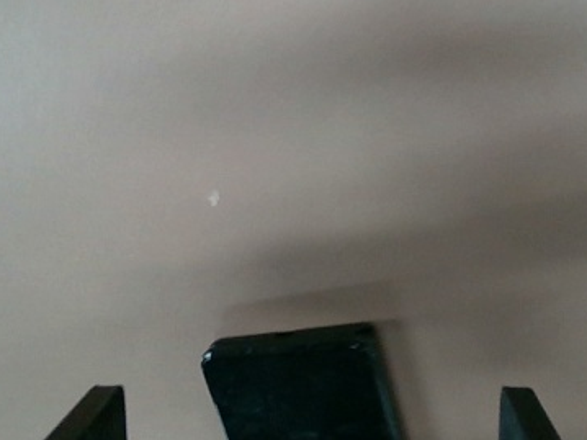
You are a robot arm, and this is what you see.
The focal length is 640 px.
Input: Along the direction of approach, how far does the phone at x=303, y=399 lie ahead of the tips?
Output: 7.1 cm ahead.
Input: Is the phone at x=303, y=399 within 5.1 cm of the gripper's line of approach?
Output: yep
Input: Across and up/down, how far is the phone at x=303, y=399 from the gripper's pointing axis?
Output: The gripper should go 0.9 cm to the left and 3.3 cm down.
